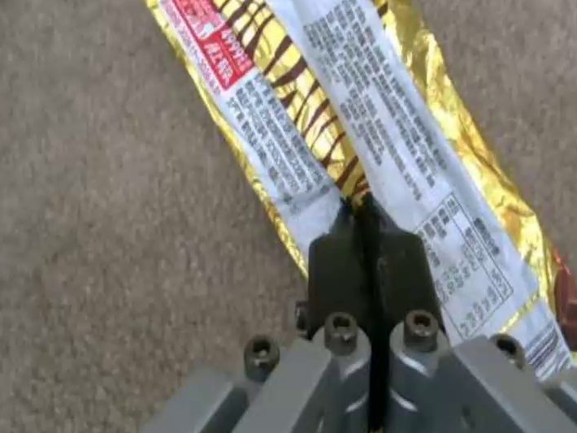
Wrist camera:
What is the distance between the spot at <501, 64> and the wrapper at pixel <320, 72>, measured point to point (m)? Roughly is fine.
0.07 m
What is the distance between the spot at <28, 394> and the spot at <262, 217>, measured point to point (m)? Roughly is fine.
0.09 m
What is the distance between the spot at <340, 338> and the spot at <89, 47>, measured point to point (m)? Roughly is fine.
0.13 m
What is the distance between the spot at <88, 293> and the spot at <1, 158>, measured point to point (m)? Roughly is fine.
0.05 m
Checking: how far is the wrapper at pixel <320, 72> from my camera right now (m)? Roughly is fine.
0.13 m
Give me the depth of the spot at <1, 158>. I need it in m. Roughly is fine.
0.15 m
